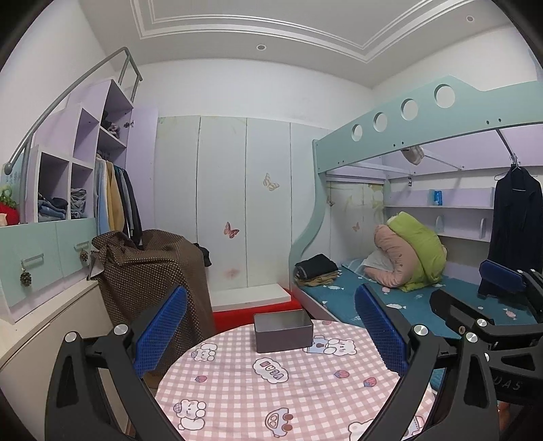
Distance of pixel (325, 230) from the lens (cm)? No need to be exact. Don't use digits.
=> one hundred ninety-seven centimetres
Distance of the brown dotted cover @ (149, 278) from the lens (cm)? No need to be exact. Don't use digits.
=> eighty-two centimetres
Distance of the grey open-topped metal box @ (283, 334) from the lens (cm)? No need to be exact. Don't use digits.
=> forty-six centimetres
Distance of the round table @ (238, 390) from the lens (cm)? No need to be exact. Don't use digits.
=> thirty-two centimetres
Distance of the red step @ (244, 312) from the lens (cm)? No need to be exact. Don't use digits.
=> one hundred forty-one centimetres
Distance of the bunk bed @ (390, 295) from the lens (cm)? No need to be exact. Don't use digits.
=> one hundred twenty-nine centimetres
Which of these two is further from the camera: pixel (145, 331), pixel (238, 403)?
=> pixel (238, 403)
What distance is pixel (264, 262) from the camera at (cm)? No need to be exact. Don't use digits.
=> one hundred eighty-two centimetres
